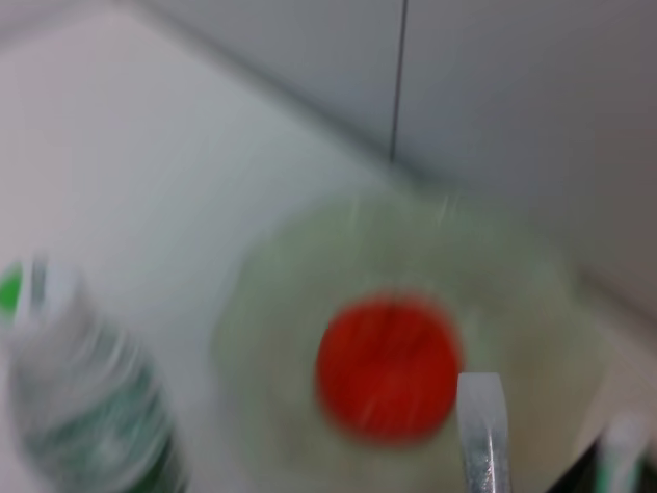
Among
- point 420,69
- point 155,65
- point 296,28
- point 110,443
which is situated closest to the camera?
point 110,443

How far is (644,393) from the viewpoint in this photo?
1.303ft

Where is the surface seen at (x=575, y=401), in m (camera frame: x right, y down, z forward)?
(0.138, 0.087, 0.354)

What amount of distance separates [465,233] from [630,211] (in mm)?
103

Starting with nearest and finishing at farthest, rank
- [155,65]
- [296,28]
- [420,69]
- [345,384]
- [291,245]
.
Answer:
1. [345,384]
2. [291,245]
3. [420,69]
4. [296,28]
5. [155,65]

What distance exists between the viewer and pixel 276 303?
15.74 inches

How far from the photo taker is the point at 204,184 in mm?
527

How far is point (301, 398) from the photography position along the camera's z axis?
1.259 feet

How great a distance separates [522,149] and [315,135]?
0.201m

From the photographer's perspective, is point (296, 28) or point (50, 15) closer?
point (296, 28)

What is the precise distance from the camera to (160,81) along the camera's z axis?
0.627 m

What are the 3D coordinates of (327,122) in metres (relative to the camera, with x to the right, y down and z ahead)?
(0.000, -0.113, 0.573)

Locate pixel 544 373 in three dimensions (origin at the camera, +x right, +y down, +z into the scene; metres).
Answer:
(0.128, 0.075, 0.373)

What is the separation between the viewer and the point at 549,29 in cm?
37.5

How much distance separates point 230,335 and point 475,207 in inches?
9.30

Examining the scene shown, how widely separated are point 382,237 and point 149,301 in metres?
0.169

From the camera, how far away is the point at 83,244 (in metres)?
0.480

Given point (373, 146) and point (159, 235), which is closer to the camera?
point (159, 235)

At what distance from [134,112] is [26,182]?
0.119 m

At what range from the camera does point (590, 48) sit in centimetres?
36.3

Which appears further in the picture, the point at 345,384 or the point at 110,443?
the point at 345,384

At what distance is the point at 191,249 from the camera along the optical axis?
0.477 m

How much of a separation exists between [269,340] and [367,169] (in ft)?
0.690
